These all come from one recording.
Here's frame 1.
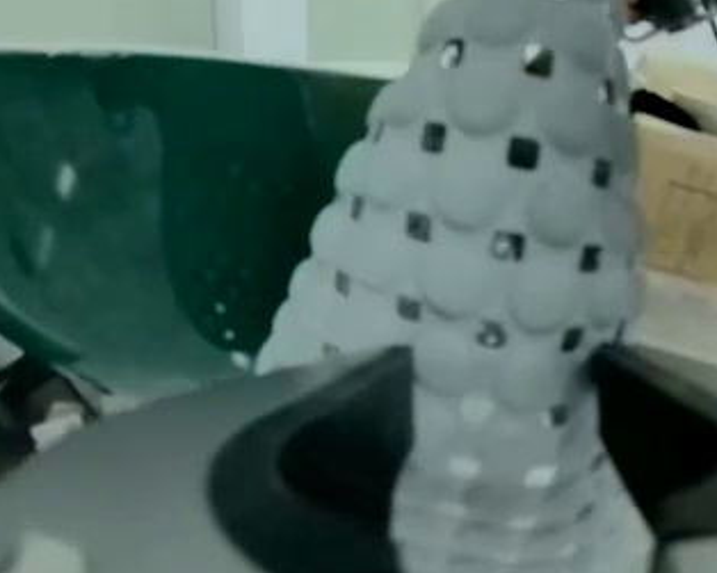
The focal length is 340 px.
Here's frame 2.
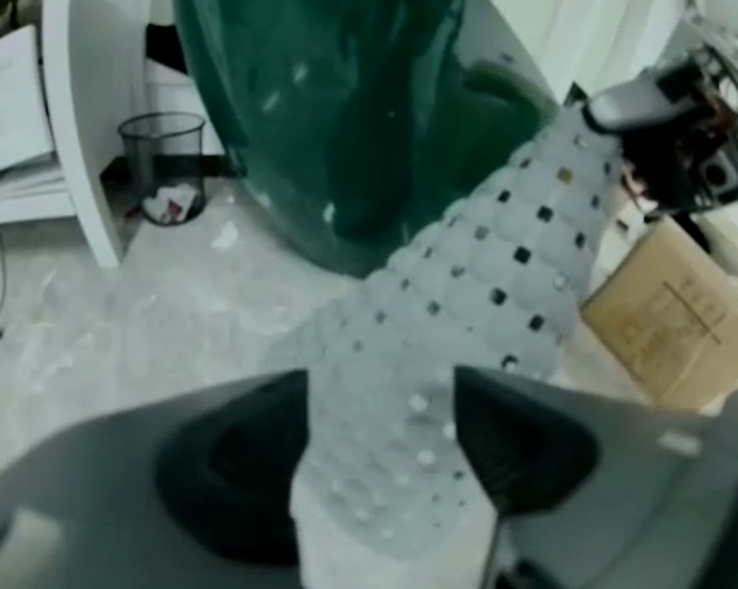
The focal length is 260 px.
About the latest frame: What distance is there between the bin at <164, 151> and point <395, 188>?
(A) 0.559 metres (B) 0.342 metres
(A) 0.559 metres
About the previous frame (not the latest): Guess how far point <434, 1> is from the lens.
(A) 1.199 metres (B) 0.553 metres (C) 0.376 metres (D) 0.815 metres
(A) 1.199 metres
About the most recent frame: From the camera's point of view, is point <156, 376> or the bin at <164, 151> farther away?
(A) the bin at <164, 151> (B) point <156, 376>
(A) the bin at <164, 151>
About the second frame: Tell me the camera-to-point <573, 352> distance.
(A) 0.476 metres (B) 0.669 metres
(B) 0.669 metres
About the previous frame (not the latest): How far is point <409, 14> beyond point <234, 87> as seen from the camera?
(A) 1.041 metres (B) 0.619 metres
(A) 1.041 metres
